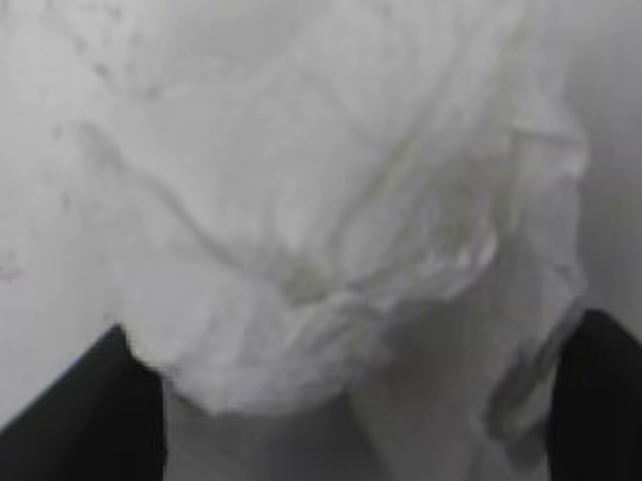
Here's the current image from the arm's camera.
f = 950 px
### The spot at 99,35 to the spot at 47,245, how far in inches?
That's roughly 1.1 inches.

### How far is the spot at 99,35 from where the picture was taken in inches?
It's about 4.7 inches away.

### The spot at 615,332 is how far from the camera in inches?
Roughly 4.4 inches.

